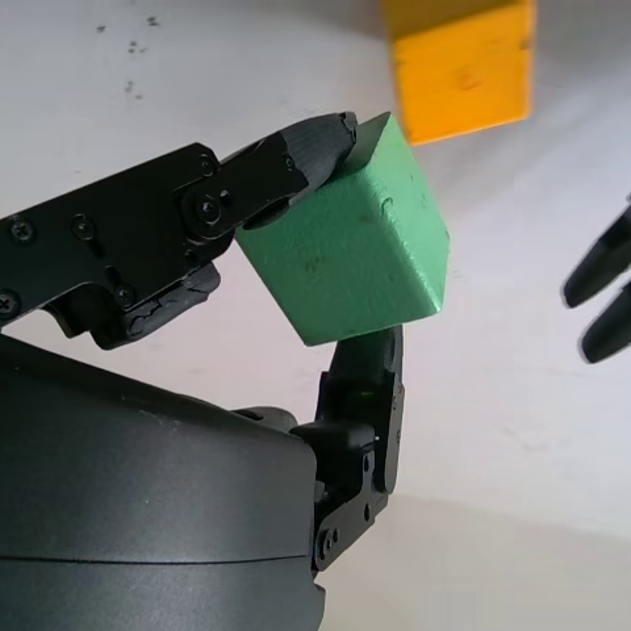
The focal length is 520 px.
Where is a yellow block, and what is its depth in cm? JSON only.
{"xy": [463, 69], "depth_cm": 19.0}
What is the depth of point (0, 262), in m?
0.074
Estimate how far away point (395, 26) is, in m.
0.193
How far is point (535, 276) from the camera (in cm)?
38.7
